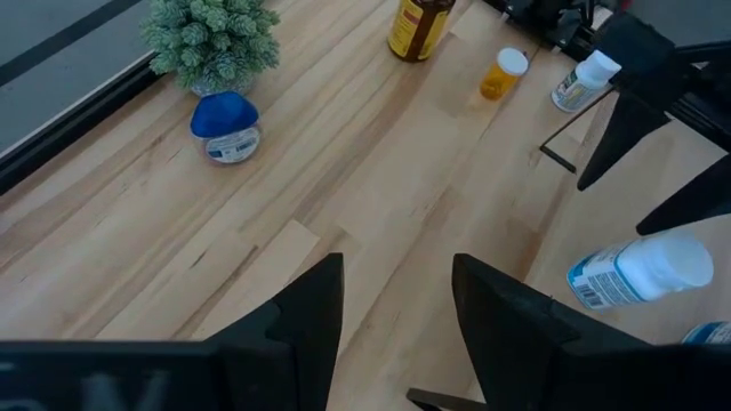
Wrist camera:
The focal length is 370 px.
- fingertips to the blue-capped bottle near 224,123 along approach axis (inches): 11.4
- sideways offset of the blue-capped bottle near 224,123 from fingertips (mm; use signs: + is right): -159
